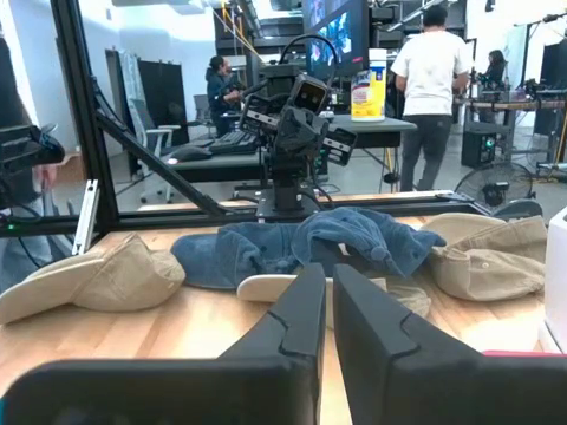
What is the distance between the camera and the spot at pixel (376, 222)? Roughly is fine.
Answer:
Maybe 50 centimetres.
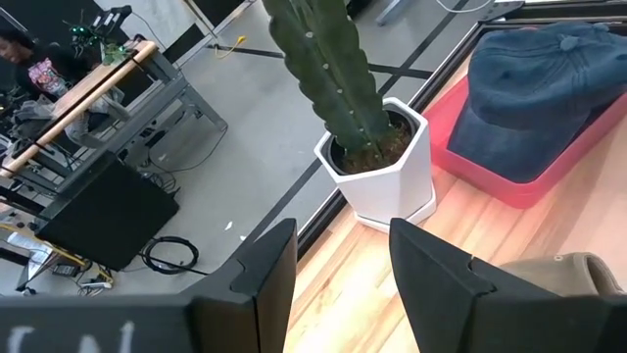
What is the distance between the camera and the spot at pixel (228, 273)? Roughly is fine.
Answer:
Maybe 7 centimetres.
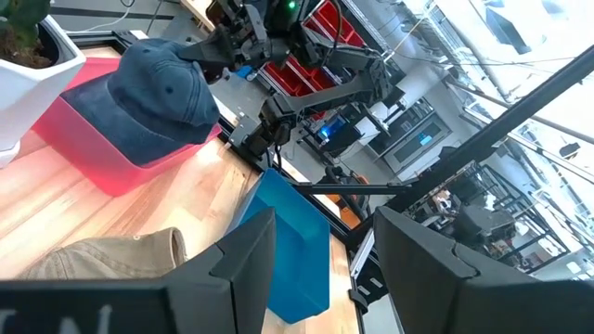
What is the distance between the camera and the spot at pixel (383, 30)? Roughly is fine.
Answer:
Maybe 447 centimetres.
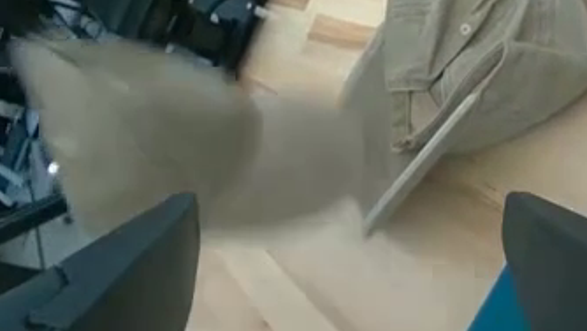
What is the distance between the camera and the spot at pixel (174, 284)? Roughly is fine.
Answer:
Maybe 9 centimetres.
